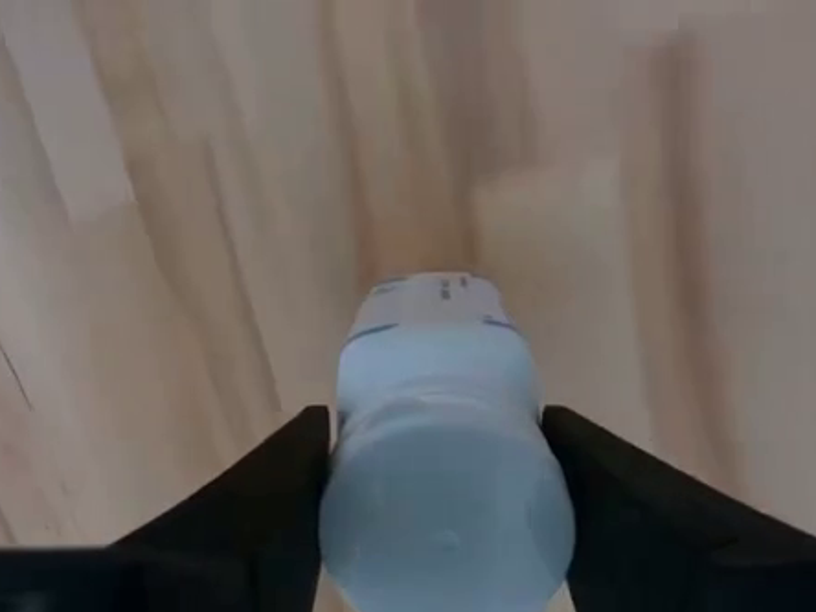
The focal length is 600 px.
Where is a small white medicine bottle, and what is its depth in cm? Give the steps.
Position in the image: (440, 469)
Opposite edges: (333, 458), (555, 458)
Apparent size = 555 - 333 = 222 px
True size ~ 3.1 cm
Depth = focal length * true size / apparent size = 600 * 3.1 / 222 = 8.4 cm
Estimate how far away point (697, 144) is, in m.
0.162
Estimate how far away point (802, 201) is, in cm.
16.4
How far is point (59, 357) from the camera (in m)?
0.194
